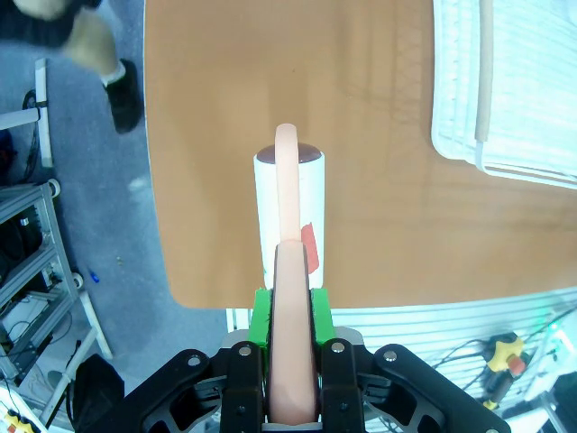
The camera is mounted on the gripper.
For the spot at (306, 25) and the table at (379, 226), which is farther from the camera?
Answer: Comparing how far the spot at (306, 25) and the table at (379, 226) are from the camera, the farther is the table at (379, 226).
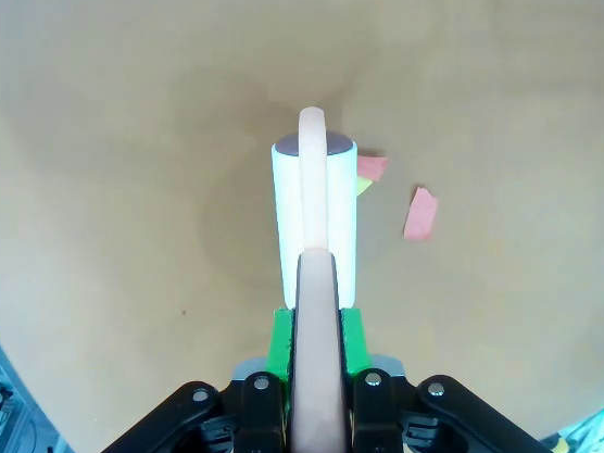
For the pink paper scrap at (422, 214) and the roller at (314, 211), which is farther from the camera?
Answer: Comparing how far the pink paper scrap at (422, 214) and the roller at (314, 211) are from the camera, the farther is the pink paper scrap.
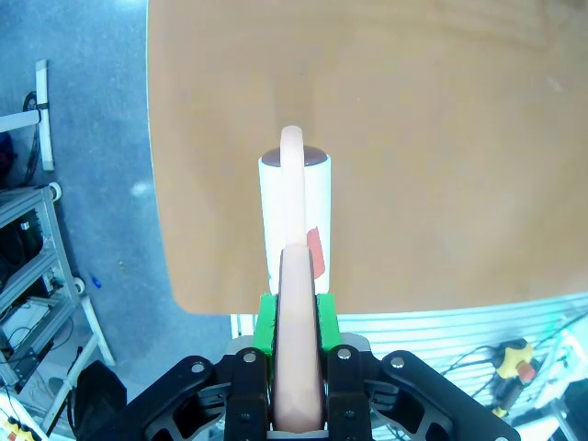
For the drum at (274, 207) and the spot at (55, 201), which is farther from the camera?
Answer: Comparing how far the drum at (274, 207) and the spot at (55, 201) are from the camera, the farther is the spot at (55, 201).
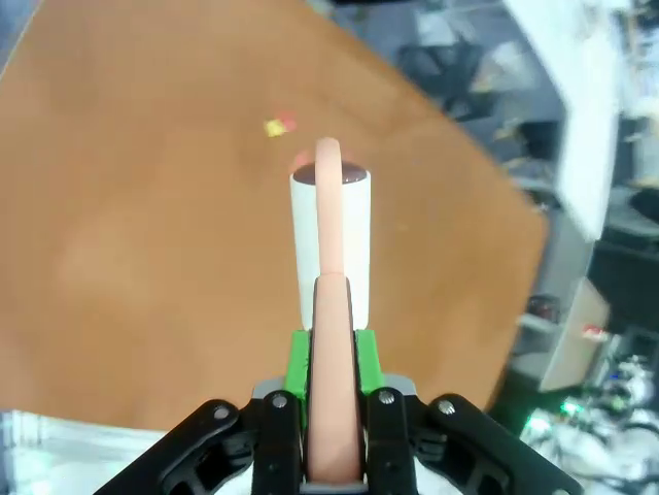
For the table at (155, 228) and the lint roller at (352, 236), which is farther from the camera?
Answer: Comparing how far the table at (155, 228) and the lint roller at (352, 236) are from the camera, the farther is the table.
